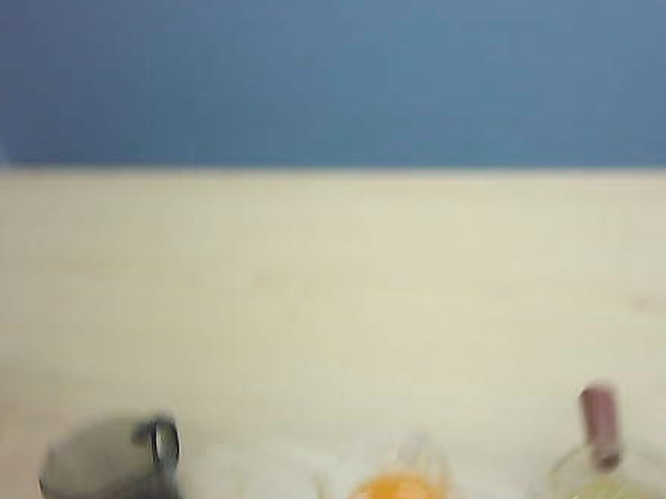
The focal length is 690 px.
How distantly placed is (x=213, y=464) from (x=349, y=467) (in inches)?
3.40

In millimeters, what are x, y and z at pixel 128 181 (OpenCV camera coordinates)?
(-232, -77, 821)

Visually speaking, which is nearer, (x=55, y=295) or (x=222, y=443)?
(x=222, y=443)

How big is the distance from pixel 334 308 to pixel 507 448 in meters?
0.192

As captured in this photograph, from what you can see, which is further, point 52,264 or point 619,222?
point 52,264

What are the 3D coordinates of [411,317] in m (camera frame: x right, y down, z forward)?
(0.058, 0.050, 0.505)

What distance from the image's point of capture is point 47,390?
0.521 metres

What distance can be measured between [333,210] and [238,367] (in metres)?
0.221

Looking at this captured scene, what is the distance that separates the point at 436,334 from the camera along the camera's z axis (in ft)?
1.582

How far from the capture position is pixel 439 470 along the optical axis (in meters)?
0.382

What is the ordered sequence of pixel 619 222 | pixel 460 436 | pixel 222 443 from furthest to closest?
pixel 619 222
pixel 222 443
pixel 460 436

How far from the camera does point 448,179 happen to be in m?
0.672

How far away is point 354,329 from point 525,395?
141mm

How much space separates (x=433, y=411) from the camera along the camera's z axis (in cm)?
42.1

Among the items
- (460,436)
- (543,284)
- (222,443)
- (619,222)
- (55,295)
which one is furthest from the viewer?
(55,295)

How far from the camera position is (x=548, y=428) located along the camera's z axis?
39.0 centimetres

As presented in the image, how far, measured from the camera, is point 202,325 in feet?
1.806

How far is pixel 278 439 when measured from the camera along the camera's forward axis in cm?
43.1

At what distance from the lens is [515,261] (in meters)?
0.537

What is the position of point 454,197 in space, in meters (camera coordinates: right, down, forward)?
(0.114, -0.048, 0.641)

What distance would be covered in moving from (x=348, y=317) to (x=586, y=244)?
0.199 meters

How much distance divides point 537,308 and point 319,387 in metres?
0.165
